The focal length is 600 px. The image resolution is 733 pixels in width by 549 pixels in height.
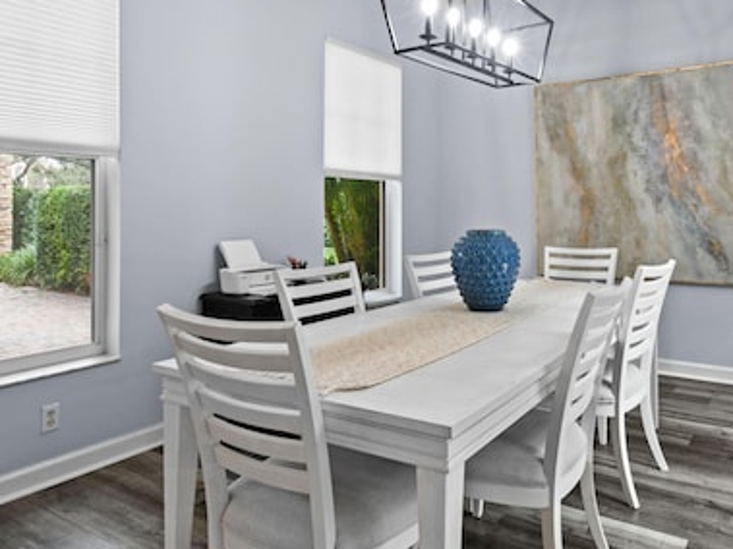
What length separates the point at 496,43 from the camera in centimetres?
260

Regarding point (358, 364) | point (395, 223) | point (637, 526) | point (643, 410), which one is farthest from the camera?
point (395, 223)

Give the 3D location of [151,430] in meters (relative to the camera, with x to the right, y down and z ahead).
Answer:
(-1.03, 0.75, 3.21)

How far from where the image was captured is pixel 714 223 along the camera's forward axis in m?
3.70

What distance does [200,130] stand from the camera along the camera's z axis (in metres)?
3.26

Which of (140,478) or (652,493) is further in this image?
(140,478)

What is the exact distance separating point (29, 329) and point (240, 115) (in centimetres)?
146

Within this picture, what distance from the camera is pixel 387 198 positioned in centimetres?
475

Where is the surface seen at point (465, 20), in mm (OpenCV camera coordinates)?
(405, -1046, 2371)

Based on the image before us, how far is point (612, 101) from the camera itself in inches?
158

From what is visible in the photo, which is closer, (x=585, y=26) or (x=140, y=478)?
(x=140, y=478)

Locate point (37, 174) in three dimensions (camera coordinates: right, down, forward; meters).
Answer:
(-1.44, -0.46, 2.88)

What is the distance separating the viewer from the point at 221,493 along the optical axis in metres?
1.60

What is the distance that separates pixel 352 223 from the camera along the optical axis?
4582mm

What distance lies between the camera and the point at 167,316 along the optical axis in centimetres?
149

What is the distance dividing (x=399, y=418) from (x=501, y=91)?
12.5 feet

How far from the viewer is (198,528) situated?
237 cm

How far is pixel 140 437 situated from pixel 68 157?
1359 mm

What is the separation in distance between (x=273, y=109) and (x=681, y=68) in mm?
2682

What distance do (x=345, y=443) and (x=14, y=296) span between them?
6.74 ft

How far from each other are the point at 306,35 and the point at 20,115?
5.76 ft

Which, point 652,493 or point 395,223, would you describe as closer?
point 652,493

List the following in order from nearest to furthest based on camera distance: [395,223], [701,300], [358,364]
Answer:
[358,364] → [701,300] → [395,223]
